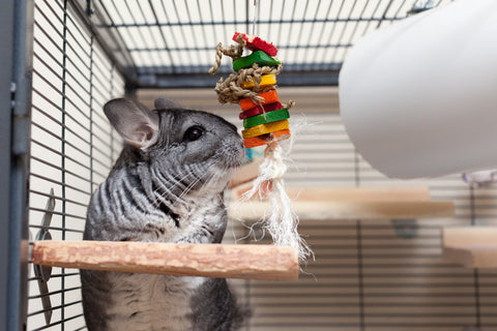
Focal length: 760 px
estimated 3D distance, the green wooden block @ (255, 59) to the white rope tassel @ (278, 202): 11.1 centimeters
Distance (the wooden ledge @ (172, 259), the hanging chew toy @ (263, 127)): 11.8 centimeters
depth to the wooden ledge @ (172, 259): 54.1 centimeters
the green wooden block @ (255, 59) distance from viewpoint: 56.7 centimeters
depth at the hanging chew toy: 56.7 centimeters
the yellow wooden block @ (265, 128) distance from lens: 56.7 centimeters
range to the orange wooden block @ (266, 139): 57.8 centimeters
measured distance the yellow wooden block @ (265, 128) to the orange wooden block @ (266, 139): 1.3 centimeters
